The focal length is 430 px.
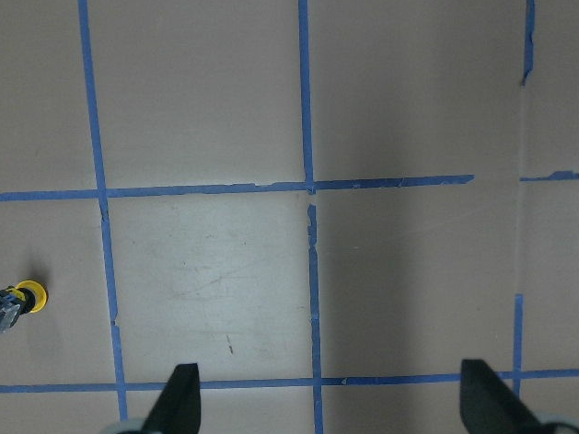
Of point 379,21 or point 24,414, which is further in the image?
point 24,414

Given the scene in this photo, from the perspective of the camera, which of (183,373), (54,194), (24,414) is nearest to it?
(183,373)

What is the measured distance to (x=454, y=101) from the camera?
1.541ft

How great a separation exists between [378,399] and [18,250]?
1.530 feet

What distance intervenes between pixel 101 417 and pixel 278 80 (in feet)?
1.52

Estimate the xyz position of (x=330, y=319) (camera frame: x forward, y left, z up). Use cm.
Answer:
(50.7, -4.9, -12.2)

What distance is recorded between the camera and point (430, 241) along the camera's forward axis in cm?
49.2

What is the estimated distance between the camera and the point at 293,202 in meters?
0.49

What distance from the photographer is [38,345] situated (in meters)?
0.52

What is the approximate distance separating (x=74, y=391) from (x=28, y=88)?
364 millimetres

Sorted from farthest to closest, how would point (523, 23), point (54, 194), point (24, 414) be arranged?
point (24, 414) → point (54, 194) → point (523, 23)

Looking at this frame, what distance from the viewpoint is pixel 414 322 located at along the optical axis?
0.51 m

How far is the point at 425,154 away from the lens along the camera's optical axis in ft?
1.57

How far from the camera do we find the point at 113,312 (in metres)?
0.51

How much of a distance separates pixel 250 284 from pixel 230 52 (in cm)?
26.3

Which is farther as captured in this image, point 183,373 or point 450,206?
point 450,206

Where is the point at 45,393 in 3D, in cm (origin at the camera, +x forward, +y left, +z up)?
(53.0, 30.3, -21.9)

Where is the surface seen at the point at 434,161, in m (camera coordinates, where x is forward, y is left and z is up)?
(0.479, -0.164, 0.063)

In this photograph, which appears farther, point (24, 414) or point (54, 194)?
point (24, 414)

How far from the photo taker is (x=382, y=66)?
18.36 inches

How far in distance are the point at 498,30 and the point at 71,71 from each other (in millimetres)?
470

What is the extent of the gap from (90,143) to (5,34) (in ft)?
0.49

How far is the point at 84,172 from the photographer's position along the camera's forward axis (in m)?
0.49
